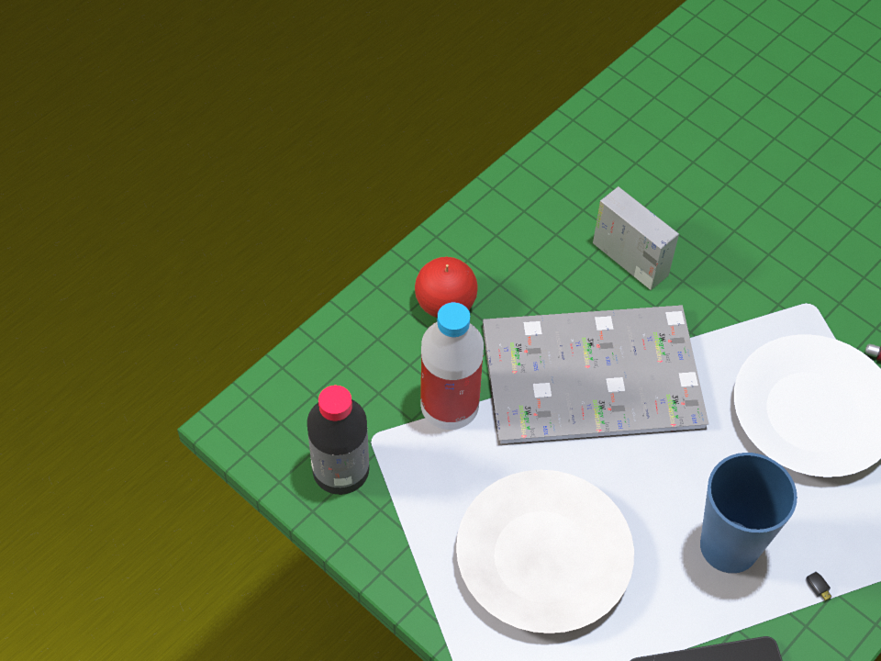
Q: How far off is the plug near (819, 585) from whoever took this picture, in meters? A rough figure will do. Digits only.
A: 1.4
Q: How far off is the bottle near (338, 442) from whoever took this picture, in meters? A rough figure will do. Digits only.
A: 1.4
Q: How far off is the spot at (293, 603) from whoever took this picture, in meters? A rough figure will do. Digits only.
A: 2.3
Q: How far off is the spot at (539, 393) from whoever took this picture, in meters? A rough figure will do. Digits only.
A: 1.5
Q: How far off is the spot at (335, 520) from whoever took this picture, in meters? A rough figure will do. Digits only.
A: 1.4
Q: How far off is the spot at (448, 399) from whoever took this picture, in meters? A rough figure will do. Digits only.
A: 1.4
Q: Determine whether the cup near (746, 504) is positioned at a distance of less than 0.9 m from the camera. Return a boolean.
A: False
